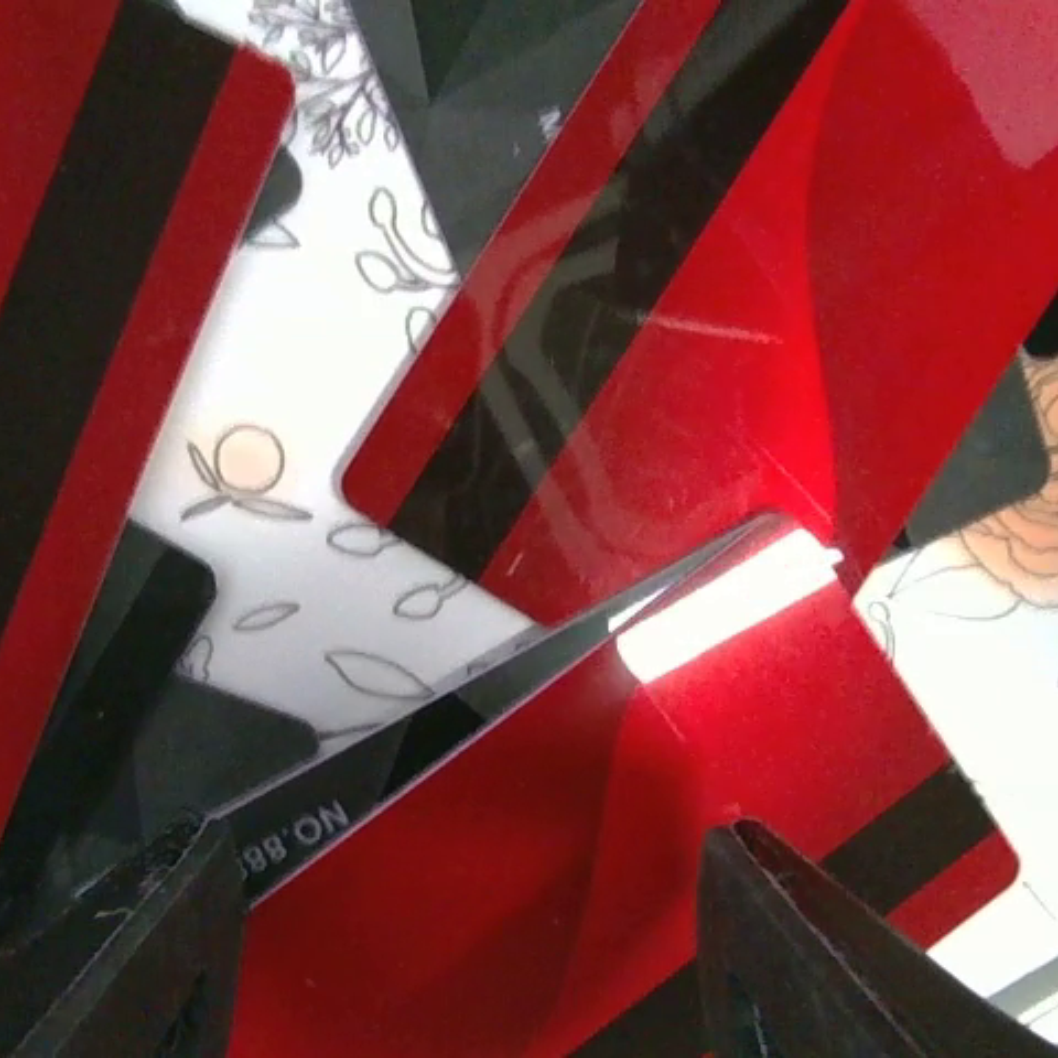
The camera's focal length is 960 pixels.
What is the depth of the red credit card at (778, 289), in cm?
10.4
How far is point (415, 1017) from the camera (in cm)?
10.3
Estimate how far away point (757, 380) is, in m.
0.10
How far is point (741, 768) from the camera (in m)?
0.10
